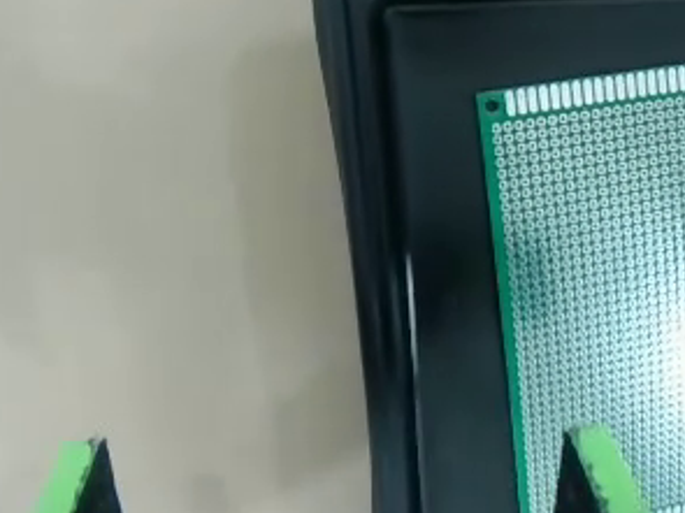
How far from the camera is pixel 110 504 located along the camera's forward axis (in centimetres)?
13.7

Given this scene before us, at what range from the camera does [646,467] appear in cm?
20.3

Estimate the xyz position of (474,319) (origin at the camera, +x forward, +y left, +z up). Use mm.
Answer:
(187, -30, -14)

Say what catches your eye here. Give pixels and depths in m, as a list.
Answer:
- BCB (651,295): 0.189 m

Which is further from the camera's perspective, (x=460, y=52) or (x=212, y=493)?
(x=212, y=493)

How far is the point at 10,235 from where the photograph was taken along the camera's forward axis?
0.598ft

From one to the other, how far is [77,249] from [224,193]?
0.119ft

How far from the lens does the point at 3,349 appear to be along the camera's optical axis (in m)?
0.190

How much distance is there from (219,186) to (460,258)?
0.055m

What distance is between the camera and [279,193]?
0.181 metres

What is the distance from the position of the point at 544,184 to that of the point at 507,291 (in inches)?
1.00

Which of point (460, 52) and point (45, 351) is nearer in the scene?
point (460, 52)

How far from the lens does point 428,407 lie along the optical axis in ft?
0.631

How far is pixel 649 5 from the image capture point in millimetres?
169

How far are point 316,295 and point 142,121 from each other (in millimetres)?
54

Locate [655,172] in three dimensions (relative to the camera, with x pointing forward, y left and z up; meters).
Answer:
(0.180, -0.071, 0.018)

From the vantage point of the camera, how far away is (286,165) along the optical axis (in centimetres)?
17.9

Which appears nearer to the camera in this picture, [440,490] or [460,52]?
[460,52]
